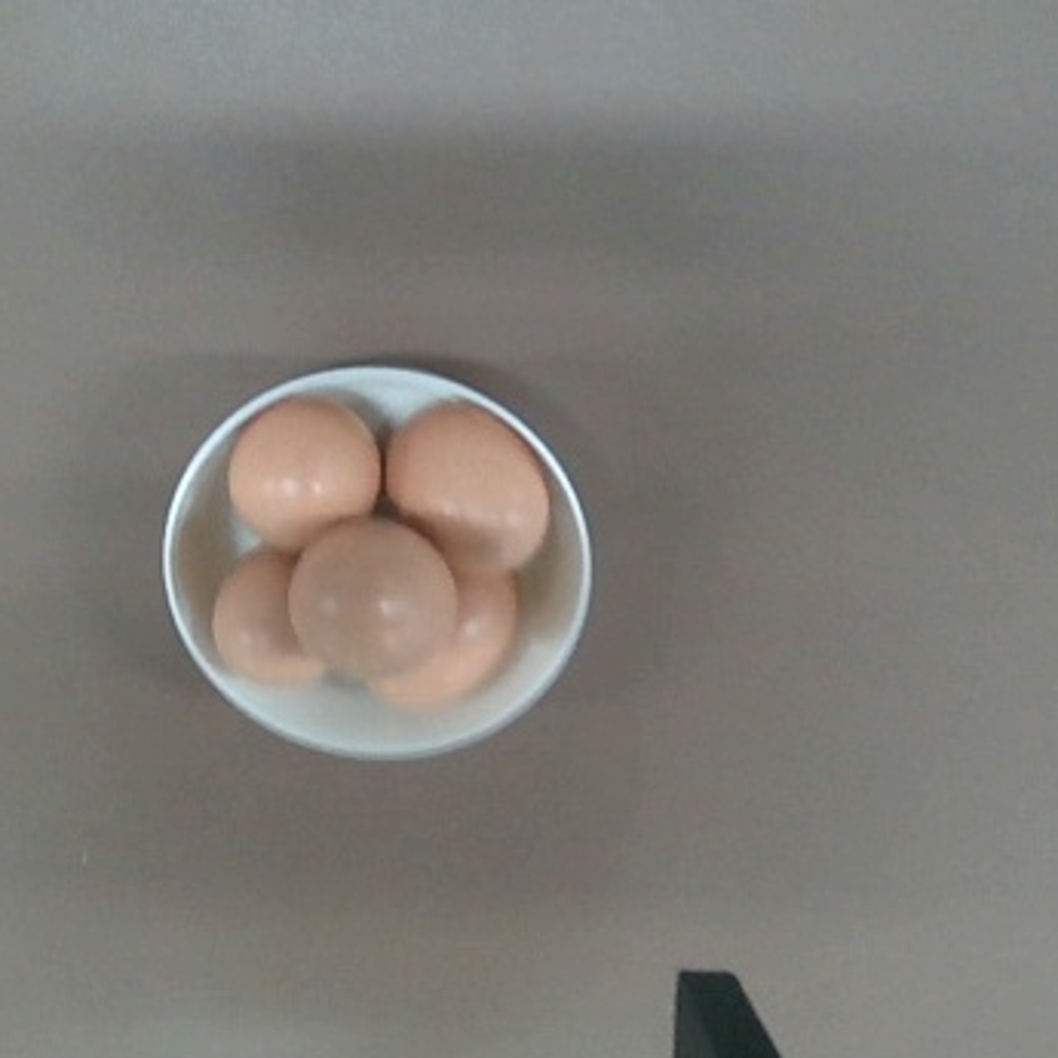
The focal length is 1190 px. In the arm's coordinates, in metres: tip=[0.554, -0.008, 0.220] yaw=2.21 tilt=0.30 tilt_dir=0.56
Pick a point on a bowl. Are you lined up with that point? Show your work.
Bowl: pixel (550, 636)
Where the gripper would land: (379, 573)
Gap right in the image ≈ 0.047 m
Gap up in the image ≈ -0.035 m
Image right, in the arm's axes = (cos(yaw), sin(yaw)) = (cos(2.21), sin(2.21)) = (-0.597, 0.803)
Image up, in the arm's axes = (-sin(yaw), cos(yaw)) = (-0.803, -0.597)
Move = gap right × image right + gap up × image up = 0.047 × (-0.597, 0.803) + (-0.035) × (-0.803, -0.597) = (0.000, 0.059) m
Goal = tip + move = (0.554, -0.008) + (0.000, 0.059) = (0.554, 0.051) m
Length of the move = √(0.000² + 0.059²) = 0.059 m
Lined up (within 0.02 m)? 0.059 ≥ 0.02, so no
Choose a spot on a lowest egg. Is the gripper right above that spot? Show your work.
Lowest egg: pixel (320, 553)
Where the gripper would land: (379, 573)
Gap right in the image ≈ -0.015 m
Gap up in the image ≈ 0.003 m
Image right, in the arm's axes = (cos(yaw), sin(yaw)) = (cos(2.21), sin(2.21)) = (-0.597, 0.803)
Image up, in the arm's axes = (-sin(yaw), cos(yaw)) = (-0.803, -0.597)
Move = gap right × image right + gap up × image up = -0.015 × (-0.597, 0.803) + 0.003 × (-0.803, -0.597) = (0.007, -0.014) m
Goal = tip + move = (0.554, -0.008) + (0.007, -0.014) = (0.561, -0.022) m
Length of the move = √(0.007² + (-0.014)²) = 0.016 m
Lined up (within 0.02 m)? 0.016 < 0.02, so yes
